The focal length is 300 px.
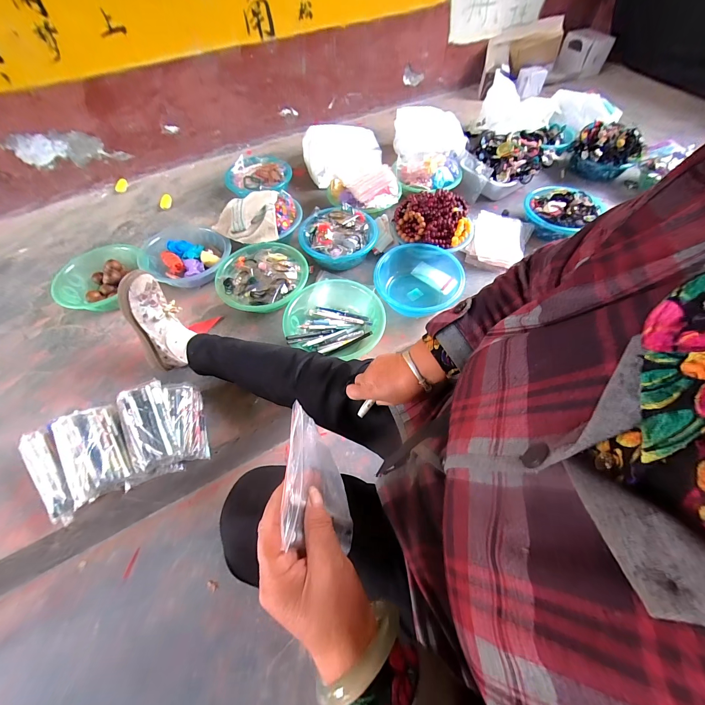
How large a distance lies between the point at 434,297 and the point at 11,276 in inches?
51.18

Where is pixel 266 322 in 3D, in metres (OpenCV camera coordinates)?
(-0.229, -0.081, 0.797)

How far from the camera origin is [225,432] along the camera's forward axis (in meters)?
0.654

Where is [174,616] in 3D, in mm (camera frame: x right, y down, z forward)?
(-380, 563, 638)

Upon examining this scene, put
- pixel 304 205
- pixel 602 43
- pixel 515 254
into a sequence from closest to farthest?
1. pixel 515 254
2. pixel 304 205
3. pixel 602 43

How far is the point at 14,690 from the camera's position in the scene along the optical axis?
582mm

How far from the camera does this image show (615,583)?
13.4 centimetres

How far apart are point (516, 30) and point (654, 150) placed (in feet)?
3.315

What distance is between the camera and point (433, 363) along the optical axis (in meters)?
0.404

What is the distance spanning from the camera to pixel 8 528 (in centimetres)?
56.6

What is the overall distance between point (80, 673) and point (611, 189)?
197.5 centimetres

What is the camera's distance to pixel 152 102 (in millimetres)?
1067

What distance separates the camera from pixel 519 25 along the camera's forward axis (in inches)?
58.87

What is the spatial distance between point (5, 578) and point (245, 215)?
972 millimetres

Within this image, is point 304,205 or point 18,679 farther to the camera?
point 304,205

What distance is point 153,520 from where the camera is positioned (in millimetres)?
709

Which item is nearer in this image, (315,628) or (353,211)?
(315,628)

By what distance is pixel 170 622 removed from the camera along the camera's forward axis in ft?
2.073

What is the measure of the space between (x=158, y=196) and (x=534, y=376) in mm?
1390

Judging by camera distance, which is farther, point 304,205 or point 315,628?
point 304,205

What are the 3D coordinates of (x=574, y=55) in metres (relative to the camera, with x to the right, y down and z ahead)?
(1.145, -1.534, 1.545)

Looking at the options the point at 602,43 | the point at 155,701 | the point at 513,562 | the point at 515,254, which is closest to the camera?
the point at 513,562

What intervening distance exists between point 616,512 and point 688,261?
13.0 cm
